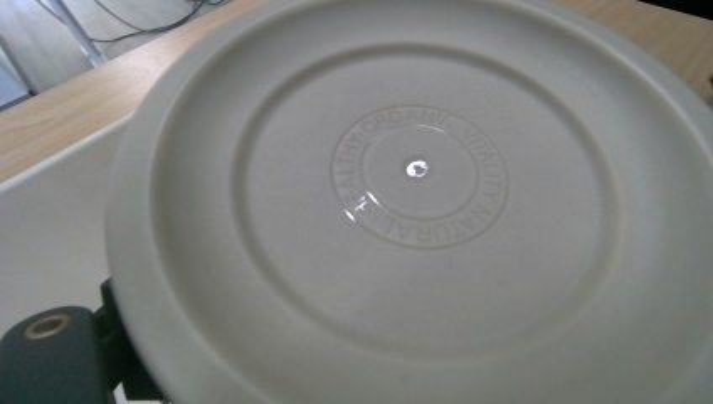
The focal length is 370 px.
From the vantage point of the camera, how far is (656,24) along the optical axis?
0.290 meters

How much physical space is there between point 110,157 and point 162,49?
9.87 inches

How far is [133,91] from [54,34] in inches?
67.10

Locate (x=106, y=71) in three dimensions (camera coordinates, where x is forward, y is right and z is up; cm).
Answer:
(32.3, -22.2, 11.6)

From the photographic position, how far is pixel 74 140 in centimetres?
27.3

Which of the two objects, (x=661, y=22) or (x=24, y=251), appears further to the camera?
(x=661, y=22)

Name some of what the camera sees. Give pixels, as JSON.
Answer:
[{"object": "round grey-white lid", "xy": [404, 202]}]

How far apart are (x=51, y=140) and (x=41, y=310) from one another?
19.0 centimetres

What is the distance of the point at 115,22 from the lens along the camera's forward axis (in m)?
1.516

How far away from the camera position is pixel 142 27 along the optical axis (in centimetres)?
148.8

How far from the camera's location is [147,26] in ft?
4.890

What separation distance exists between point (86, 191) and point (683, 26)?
0.411 metres

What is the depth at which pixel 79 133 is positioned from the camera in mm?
278

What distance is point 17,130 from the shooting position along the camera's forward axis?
286mm

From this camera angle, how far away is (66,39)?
147.1 cm

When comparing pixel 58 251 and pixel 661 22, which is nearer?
pixel 58 251

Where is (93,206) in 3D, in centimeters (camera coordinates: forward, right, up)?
(13.9, -10.1, -0.2)
